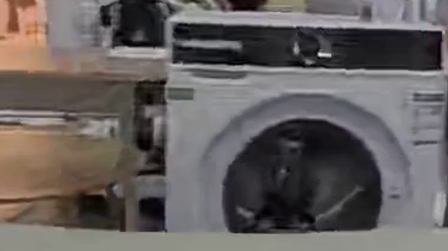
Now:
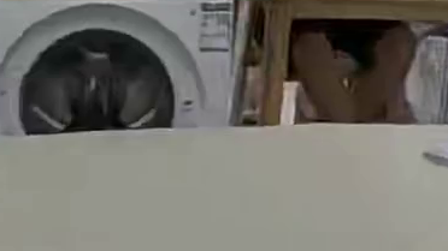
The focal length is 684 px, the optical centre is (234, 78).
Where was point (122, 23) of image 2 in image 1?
[332, 113]
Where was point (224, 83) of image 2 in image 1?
[434, 175]
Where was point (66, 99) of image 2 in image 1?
[259, 187]
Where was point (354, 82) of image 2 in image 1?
out of view
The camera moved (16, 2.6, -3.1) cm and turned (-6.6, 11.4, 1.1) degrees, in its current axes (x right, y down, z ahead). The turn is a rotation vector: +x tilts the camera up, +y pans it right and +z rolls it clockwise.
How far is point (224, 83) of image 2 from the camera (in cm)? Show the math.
In image 1: (434, 175)
Lens distortion: too large to triangulate
Estimated depth ~ 152.5 cm
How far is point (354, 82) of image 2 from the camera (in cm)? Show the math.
In image 1: out of view, so can't triangulate
Estimated depth ~ 228.8 cm
